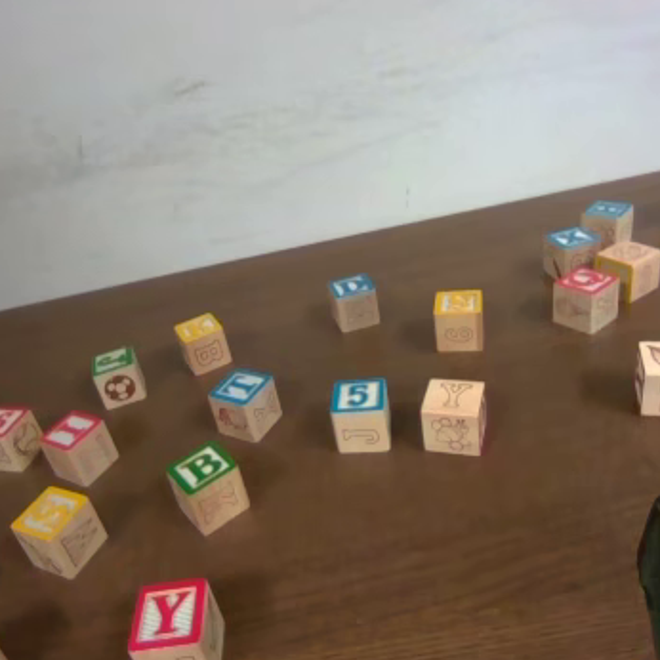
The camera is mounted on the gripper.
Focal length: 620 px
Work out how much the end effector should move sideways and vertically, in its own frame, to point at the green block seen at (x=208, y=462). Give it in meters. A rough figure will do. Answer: Left 0.05 m and down 0.13 m.
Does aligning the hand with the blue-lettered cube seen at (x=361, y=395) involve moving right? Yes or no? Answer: Yes.
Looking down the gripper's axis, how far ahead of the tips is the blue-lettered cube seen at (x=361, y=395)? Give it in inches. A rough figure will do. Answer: 9 in.
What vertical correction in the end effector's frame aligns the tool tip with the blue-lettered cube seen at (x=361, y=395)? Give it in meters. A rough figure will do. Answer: Down 0.12 m.
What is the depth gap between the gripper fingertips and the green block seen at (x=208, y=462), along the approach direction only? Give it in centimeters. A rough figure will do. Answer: 19 cm.
